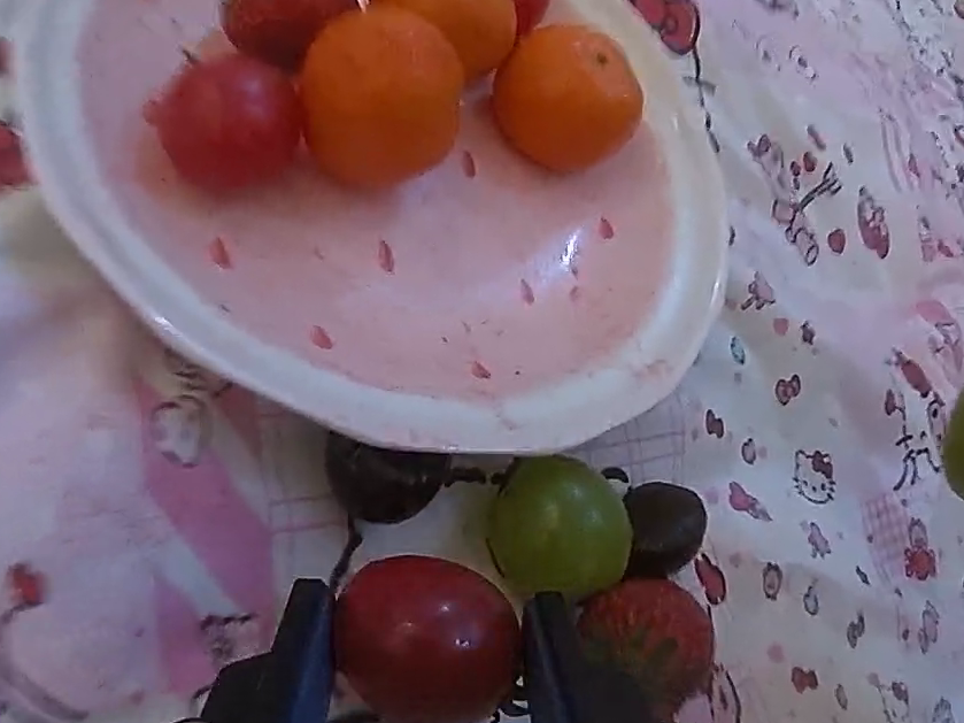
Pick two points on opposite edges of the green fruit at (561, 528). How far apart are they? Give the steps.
Real size ≈ 3.2 cm
Opposite edges: (487, 528), (631, 528)
Size in the image = 631 - 487 = 144 px
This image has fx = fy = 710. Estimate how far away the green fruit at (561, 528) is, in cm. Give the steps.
Distance from the camera = focal length · real size / size in the image = 710 · 3.2 / 144 = 15.8 cm
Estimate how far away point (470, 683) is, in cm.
11.0
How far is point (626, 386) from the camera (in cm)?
16.3
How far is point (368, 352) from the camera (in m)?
0.152
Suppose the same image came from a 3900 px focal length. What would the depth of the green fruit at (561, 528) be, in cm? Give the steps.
Distance from the camera = focal length · real size / size in the image = 3900 · 3.2 / 144 = 86.7 cm
